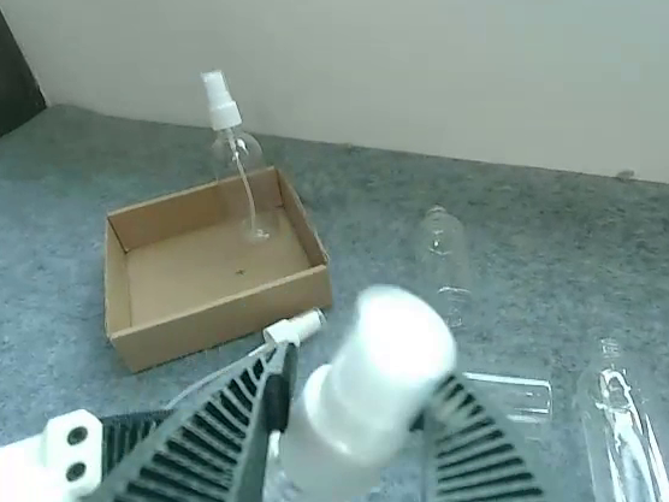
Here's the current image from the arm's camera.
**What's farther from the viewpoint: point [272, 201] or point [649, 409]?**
Point [272, 201]

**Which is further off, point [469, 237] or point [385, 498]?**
Point [469, 237]

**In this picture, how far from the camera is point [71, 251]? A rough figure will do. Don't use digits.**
Fifty centimetres

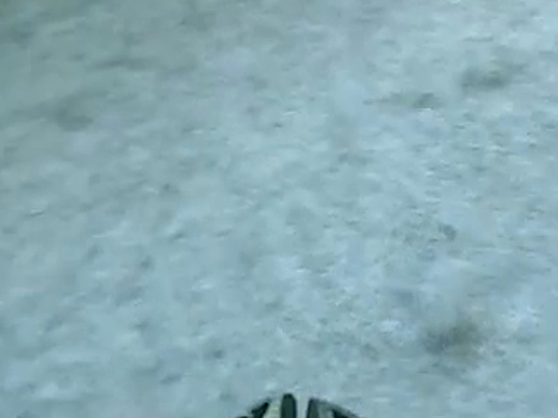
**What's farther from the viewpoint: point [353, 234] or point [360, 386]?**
Point [353, 234]

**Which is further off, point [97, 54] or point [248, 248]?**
Point [97, 54]

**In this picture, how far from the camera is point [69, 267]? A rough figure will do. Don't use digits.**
Twenty-four centimetres

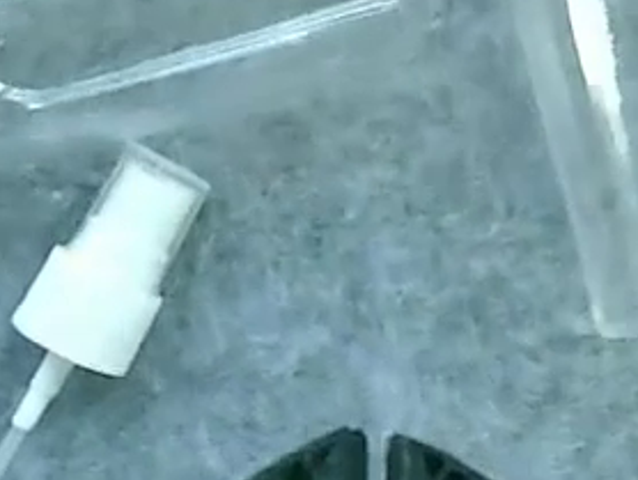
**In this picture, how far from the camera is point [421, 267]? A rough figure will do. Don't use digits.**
Twenty centimetres

